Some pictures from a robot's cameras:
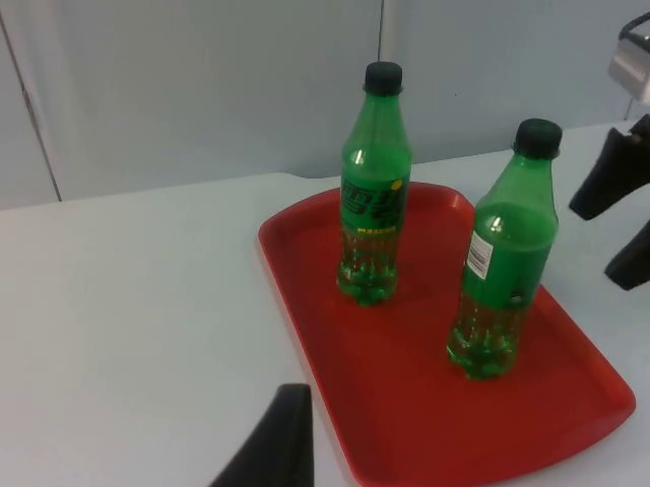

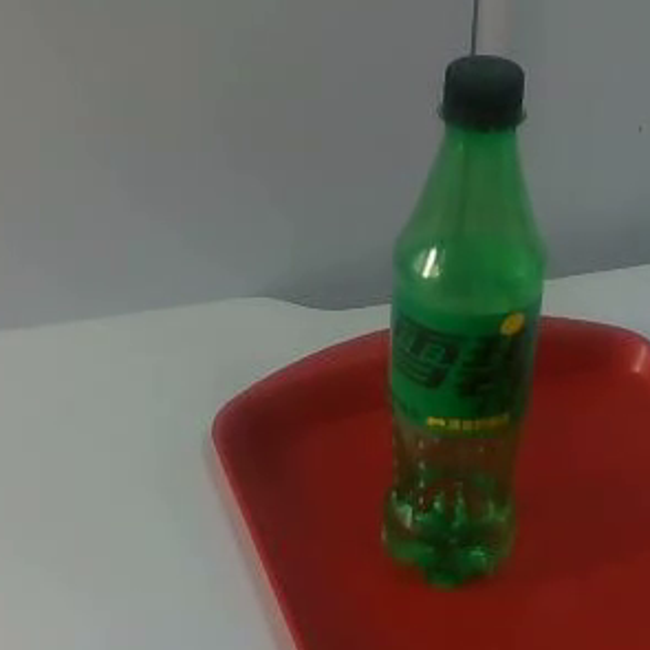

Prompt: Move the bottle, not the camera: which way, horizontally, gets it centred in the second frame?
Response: Left

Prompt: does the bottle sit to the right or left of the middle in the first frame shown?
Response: Right

